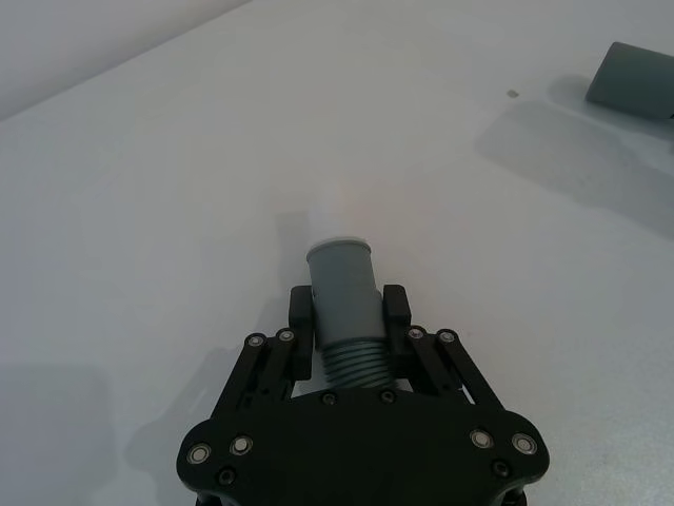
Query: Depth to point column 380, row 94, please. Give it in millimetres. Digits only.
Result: 233
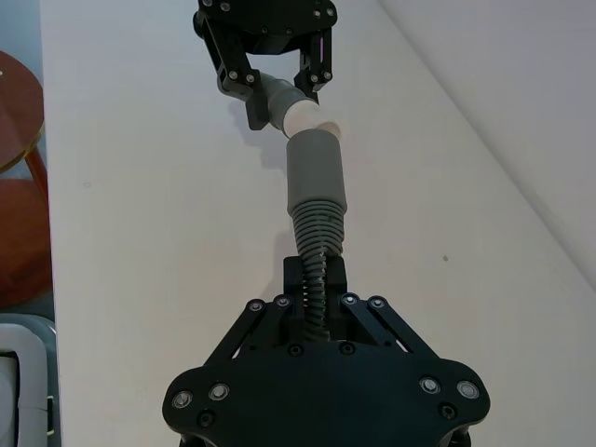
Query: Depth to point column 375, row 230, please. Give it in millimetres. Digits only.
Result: 367
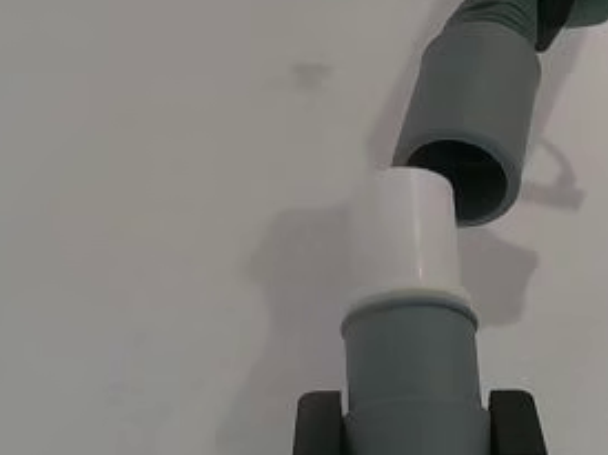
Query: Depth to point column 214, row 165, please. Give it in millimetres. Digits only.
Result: 390
